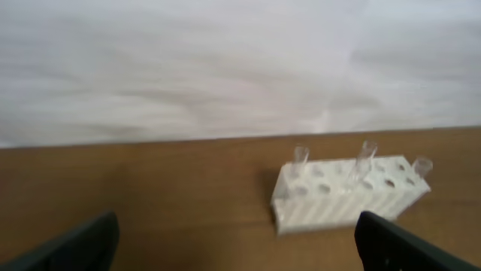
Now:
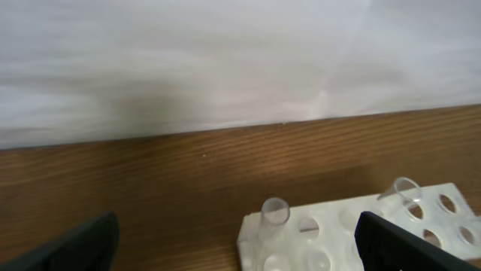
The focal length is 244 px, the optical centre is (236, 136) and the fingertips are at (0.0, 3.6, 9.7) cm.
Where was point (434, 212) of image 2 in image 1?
[392, 170]
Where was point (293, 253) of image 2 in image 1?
[310, 183]
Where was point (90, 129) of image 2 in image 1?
[173, 131]
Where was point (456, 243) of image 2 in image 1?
[403, 185]
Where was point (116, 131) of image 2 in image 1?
[188, 134]
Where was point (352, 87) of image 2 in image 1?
[344, 110]
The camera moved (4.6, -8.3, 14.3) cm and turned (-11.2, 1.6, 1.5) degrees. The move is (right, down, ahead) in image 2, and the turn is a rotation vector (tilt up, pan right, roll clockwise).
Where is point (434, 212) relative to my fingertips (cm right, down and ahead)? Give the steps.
Same point in image 1: (392, 170)
Lens distortion: small
With the camera's turn undone = (392, 170) rotated by (11.2, -1.6, -1.5) degrees = (382, 118)
Parallax in y = 118 - 212 = -94 px
Pixels from centre = 118 - 136 = -18 px
Depth = (focal length * move down - pixels from centre * move ahead) / parallax = (244 * (-8.3) - (-18) * 14.3) / (-94) = (-2025.2 - (-257.4)) / (-94) = -1767.8 / (-94) = 18.8 cm
Right of the camera ~ 15.5 cm
Down from the camera ~ 5.9 cm
Offset = (right, down, depth) - fingertips = (15.5, 5.9, 18.8) - (0.0, 3.6, 9.7) = (15.5, 2.3, 9.1) cm
Would the fingertips close on that exact spot? no
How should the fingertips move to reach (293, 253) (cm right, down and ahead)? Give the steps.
Same point in image 1: (310, 183)
Lens distortion: small
With the camera's turn undone = (310, 183) rotated by (11.2, -1.6, -1.5) degrees = (302, 133)
Parallax in y = 133 - 253 = -120 px
Pixels from centre = 133 - 136 = -3 px
Depth = (focal length * move down - pixels from centre * move ahead) / parallax = (244 * (-8.3) - (-3) * 14.3) / (-120) = (-2025.2 - (-42.9)) / (-120) = -1982.3 / (-120) = 16.5 cm
Right of the camera = (x - centre x) * depth / focal length = (293 - 236) * 16.5 / 244 = 3.9 cm
Down from the camera = (y - centre y) * depth / focal length = (253 - 136) * 16.5 / 244 = 7.9 cm
Offset = (right, down, depth) - fingertips = (3.9, 7.9, 16.5) - (0.0, 3.6, 9.7) = (3.9, 4.3, 6.8) cm
Would the fingertips close on that exact spot? no
